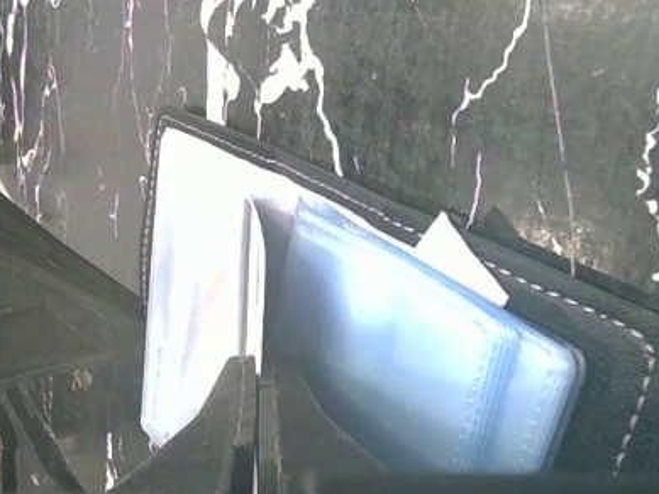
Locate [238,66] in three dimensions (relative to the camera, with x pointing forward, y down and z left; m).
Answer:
(0.182, -0.044, 0.023)

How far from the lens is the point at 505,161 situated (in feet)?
0.390

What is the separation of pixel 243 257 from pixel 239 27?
57 mm

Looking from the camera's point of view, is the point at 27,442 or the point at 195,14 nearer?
the point at 195,14

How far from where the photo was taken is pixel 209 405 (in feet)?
0.358

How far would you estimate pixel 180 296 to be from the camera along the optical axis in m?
0.199

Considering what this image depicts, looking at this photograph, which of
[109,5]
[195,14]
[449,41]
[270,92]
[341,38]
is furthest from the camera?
[109,5]

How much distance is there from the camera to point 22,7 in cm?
33.2

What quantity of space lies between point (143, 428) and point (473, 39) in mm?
182

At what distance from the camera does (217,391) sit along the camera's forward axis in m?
0.116

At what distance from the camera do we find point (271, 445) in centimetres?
9.2

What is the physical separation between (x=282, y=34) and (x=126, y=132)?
9.6 cm

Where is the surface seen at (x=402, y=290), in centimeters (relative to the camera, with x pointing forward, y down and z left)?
(13.0, 0.8, -1.2)

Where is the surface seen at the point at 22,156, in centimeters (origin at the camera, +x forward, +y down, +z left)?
(35.1, -4.5, 15.1)

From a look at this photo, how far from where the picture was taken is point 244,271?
0.167 m

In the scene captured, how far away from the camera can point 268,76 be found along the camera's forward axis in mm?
171

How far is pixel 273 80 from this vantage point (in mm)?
170

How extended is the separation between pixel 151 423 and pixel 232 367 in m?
0.105

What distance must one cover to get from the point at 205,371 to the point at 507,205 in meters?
0.101

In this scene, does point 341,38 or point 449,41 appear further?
point 341,38

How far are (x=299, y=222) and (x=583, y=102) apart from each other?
0.211 feet

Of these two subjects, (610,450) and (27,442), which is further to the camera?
(27,442)

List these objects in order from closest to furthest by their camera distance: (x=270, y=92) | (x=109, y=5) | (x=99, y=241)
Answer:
(x=270, y=92)
(x=109, y=5)
(x=99, y=241)
